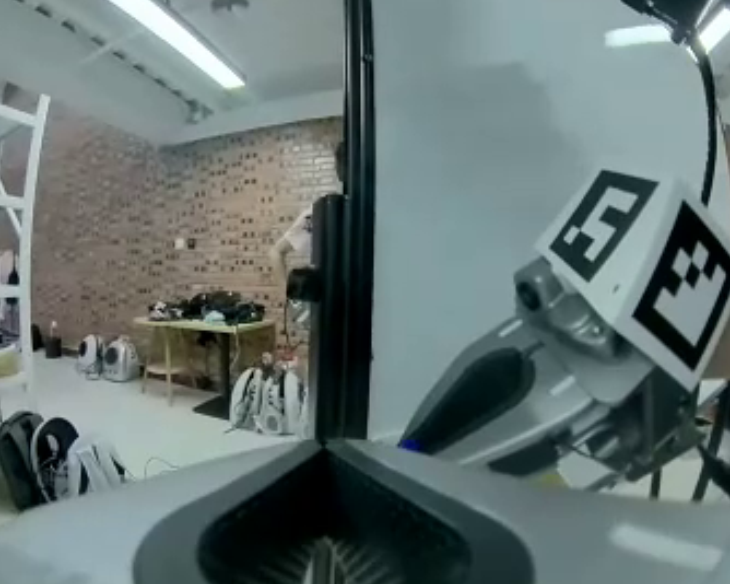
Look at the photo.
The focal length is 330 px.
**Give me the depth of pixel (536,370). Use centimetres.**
17.1cm.

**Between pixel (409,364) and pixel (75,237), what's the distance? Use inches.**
142.1in.

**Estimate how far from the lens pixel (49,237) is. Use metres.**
2.430m.

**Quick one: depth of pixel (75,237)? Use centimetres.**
243.4cm.

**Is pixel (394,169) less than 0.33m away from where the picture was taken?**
Yep.

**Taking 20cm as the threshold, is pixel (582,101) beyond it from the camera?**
Yep.

